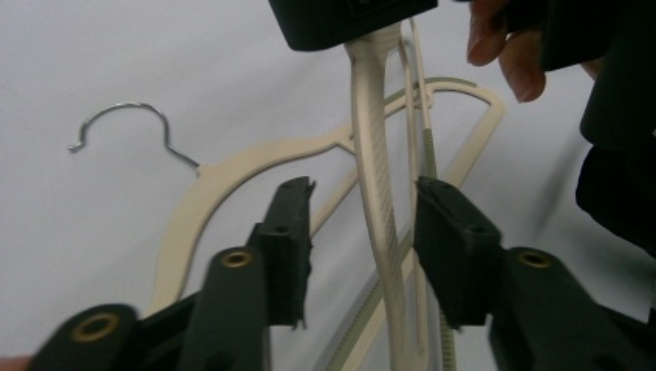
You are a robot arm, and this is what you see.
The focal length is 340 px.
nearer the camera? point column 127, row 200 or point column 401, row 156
Point column 127, row 200
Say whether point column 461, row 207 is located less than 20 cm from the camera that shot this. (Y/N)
Y
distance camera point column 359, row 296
17.1 cm
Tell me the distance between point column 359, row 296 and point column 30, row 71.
24.9 cm
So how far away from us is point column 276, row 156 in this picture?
20.9 cm
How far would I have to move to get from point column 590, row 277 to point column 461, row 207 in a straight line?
17.6 cm
